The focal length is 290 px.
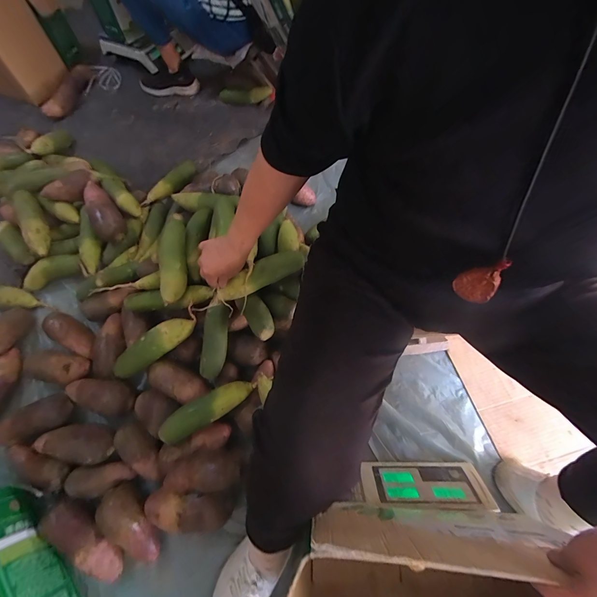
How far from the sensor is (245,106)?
121.3cm

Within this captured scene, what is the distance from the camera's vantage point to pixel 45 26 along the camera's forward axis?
1.209 metres

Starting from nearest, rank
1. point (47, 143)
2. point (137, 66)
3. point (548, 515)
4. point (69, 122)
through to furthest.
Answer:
point (548, 515)
point (47, 143)
point (69, 122)
point (137, 66)

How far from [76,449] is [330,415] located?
564 mm

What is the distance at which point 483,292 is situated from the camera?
0.269 metres

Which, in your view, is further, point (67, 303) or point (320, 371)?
point (67, 303)

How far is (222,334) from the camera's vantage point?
652 millimetres

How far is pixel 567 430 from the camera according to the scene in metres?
0.625

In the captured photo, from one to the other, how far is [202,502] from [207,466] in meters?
0.070

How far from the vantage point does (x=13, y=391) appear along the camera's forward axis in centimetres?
68.1

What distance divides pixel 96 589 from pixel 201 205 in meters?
0.834

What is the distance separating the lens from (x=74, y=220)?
845mm

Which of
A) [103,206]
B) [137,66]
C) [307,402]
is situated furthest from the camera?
[137,66]

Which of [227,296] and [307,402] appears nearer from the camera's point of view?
[307,402]

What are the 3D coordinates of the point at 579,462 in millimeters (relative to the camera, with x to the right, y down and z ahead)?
(427, 249, 438)

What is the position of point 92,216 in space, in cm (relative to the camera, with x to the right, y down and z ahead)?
(-55.6, -22.2, 77.7)

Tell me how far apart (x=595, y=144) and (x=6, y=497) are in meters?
0.903

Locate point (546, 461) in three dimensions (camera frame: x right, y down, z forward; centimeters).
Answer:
(52.0, 34.2, 60.5)

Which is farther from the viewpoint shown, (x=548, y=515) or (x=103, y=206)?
(x=103, y=206)

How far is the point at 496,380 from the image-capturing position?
2.168 ft

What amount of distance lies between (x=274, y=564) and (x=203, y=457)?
202 mm

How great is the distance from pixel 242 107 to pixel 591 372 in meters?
1.366

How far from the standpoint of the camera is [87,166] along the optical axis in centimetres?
90.4
